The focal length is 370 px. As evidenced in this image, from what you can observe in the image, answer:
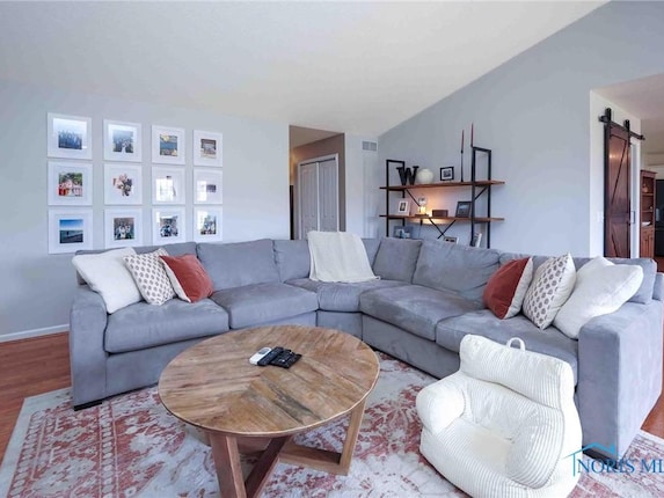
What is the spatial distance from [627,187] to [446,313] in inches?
148

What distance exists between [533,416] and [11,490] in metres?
2.10

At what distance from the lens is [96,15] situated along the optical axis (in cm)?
258

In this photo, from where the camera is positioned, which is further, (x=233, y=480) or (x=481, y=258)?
(x=481, y=258)

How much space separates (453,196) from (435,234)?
58 cm

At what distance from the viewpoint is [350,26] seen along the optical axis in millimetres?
3203

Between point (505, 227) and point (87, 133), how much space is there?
460 cm

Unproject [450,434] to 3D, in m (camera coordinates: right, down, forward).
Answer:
(0.49, 0.78, 1.56)

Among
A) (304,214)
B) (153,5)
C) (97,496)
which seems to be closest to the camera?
(97,496)

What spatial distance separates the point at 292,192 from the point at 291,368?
5918 mm

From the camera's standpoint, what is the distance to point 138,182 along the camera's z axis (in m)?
3.80

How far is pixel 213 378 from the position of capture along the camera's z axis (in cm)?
152

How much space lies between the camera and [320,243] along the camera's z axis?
3.71m

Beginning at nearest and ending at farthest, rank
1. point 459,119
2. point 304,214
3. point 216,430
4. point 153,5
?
point 216,430, point 153,5, point 459,119, point 304,214

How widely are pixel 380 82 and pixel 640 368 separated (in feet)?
11.9

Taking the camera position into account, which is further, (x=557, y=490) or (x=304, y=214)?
(x=304, y=214)

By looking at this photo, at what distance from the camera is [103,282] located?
2.37 metres

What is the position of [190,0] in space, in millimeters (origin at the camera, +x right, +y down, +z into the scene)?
(-1004, -1764, 2602)

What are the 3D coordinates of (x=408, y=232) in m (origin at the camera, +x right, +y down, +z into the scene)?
(1.11, -0.25, 5.42)

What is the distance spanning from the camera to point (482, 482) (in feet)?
4.51

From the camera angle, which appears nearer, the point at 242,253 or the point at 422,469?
the point at 422,469

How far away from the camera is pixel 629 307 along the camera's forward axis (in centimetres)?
191

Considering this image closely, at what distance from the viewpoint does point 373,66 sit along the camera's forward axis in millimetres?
3891
